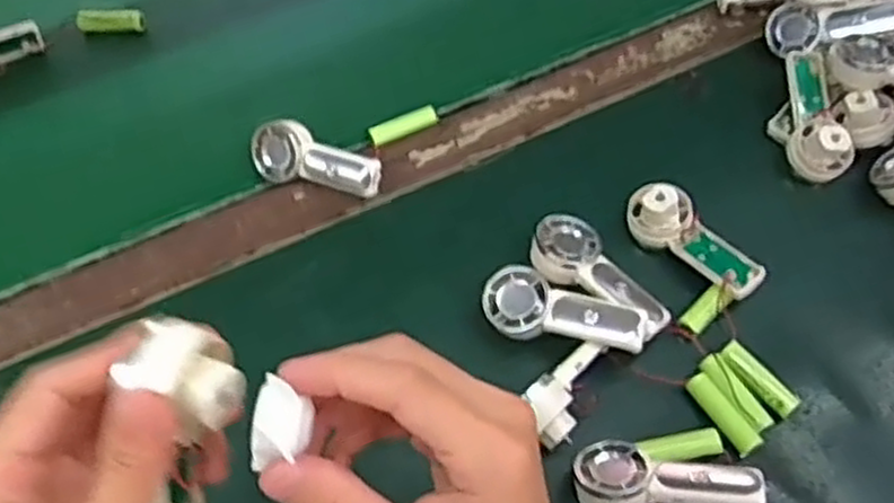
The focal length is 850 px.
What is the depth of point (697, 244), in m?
0.508
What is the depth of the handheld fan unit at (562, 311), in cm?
48.9
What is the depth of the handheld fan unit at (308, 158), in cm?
56.4
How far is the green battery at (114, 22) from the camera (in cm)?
67.4
